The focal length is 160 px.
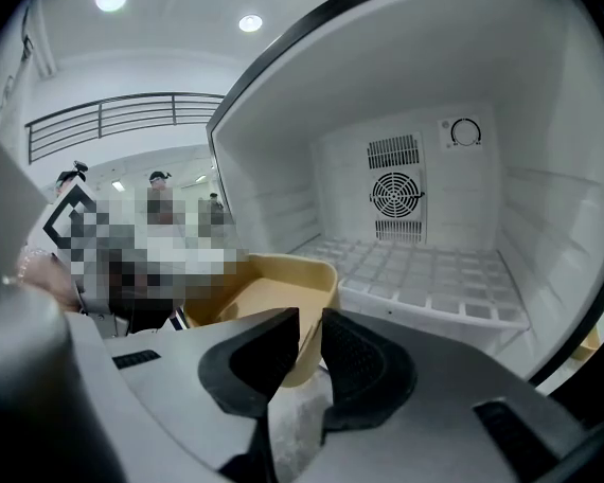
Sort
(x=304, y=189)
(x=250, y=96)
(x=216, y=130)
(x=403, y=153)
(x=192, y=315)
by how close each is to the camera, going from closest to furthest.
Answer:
(x=250, y=96) → (x=192, y=315) → (x=216, y=130) → (x=403, y=153) → (x=304, y=189)

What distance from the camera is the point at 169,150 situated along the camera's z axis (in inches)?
96.38

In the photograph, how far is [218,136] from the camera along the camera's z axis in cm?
19.0

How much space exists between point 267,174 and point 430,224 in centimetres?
29.6

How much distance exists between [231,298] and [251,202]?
0.148 m

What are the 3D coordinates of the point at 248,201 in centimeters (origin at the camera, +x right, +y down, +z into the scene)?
(-8.7, -6.3, 24.7)

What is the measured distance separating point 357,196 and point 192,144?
3.913m

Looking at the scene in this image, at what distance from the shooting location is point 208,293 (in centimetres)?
17.1

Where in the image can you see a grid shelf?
(436, 278)

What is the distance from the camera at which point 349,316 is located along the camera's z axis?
0.095 m

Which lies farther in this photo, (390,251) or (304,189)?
(304,189)

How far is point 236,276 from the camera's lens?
7.58 inches

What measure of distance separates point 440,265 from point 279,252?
0.265 metres

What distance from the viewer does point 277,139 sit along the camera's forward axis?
0.844 feet

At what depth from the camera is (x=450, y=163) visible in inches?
6.57

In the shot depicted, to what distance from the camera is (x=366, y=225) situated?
31.6 cm

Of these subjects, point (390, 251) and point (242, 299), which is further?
point (390, 251)

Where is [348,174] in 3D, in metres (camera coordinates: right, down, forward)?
(0.092, -0.134, 0.295)

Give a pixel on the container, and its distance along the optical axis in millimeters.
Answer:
(270, 288), 181 millimeters

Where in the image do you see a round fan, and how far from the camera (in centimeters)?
(395, 193), 23.6 centimeters
